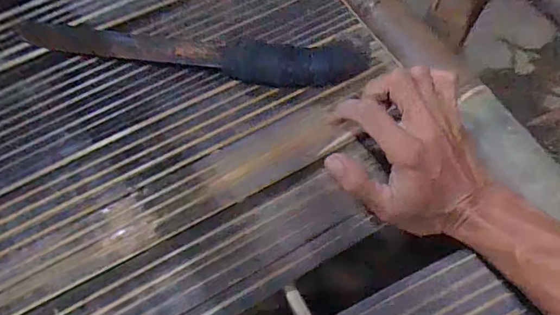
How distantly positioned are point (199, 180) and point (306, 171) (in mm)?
98

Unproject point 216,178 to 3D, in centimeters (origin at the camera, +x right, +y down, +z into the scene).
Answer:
(-5.8, 1.9, 37.9)

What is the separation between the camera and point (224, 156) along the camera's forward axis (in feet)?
1.283

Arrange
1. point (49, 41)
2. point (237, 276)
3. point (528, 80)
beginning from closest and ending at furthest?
point (237, 276) → point (49, 41) → point (528, 80)

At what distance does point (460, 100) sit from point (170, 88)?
0.906 feet

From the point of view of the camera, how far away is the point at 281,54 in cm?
42.3

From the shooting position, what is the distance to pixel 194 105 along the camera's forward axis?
0.412 metres

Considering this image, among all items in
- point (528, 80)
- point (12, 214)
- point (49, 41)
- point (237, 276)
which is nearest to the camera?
point (237, 276)

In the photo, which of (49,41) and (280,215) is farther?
(49,41)

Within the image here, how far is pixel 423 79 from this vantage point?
32.1 cm

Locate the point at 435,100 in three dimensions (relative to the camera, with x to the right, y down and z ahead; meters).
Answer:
(0.124, -0.046, 0.328)

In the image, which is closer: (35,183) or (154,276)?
(154,276)

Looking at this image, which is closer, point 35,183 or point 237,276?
point 237,276

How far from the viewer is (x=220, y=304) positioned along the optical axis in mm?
330

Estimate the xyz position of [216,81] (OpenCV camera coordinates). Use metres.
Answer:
(-0.063, -0.076, 0.414)

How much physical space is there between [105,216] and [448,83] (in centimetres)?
31.3

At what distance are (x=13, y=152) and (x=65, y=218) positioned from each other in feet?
0.269

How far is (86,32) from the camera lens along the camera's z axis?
0.434 metres

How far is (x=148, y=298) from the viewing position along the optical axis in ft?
1.092

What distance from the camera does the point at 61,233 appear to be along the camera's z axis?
0.360 meters

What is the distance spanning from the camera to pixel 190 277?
339mm

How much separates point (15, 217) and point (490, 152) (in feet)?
1.389

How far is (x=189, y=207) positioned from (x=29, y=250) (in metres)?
0.139
